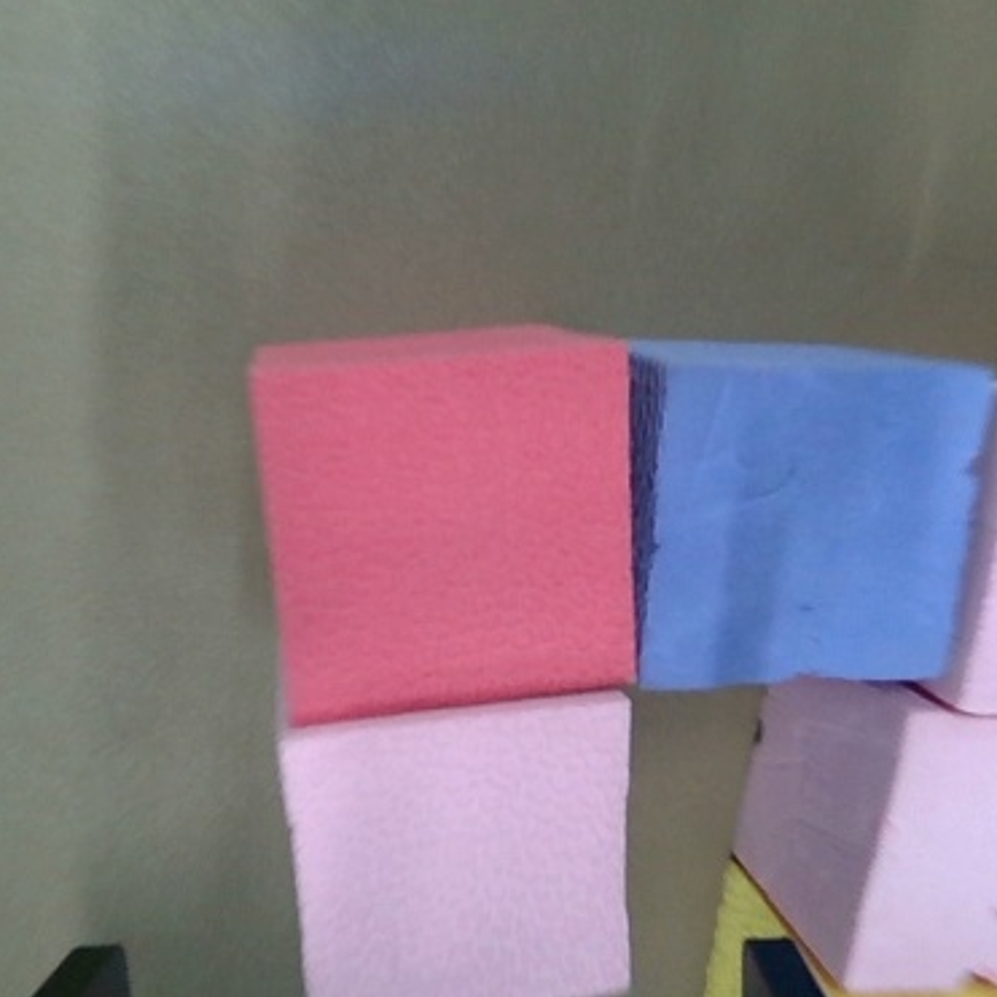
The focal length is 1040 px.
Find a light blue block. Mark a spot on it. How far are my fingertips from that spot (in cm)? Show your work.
Where the fingertips would meet: pixel (437, 952), depth ~ 16.4 cm
Light blue block: pixel (802, 474), depth ~ 17.9 cm
Forward = object depth - fingertip depth = 17.9 - 16.4 = 1.5 cm
Right of the fingertips ~ 6.2 cm
Down from the fingertips ~ -7.7 cm
Straight-line distance = sqrt(forward**2 + right**2 + down**2) = sqrt(1.5**2 + 6.2**2 + (-7.7)**2) = 10.0 cm
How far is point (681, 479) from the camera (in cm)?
17.5
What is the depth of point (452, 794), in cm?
17.4
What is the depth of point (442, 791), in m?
0.174
